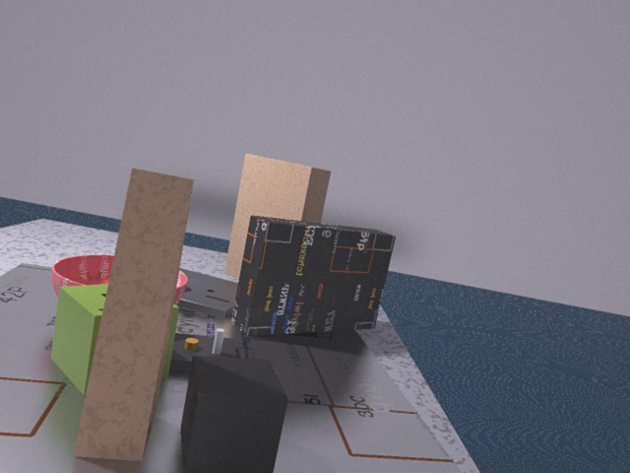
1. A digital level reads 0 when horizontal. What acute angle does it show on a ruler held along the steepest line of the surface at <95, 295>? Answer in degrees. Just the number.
0
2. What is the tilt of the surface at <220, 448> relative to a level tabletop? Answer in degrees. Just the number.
90
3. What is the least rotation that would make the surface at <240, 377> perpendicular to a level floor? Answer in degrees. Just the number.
90
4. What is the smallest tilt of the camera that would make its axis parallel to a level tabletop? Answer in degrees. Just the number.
8
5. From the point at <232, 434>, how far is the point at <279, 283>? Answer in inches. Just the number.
10
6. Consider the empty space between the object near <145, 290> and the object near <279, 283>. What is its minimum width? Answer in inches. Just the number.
8
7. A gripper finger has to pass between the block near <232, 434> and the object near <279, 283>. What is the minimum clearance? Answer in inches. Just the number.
7
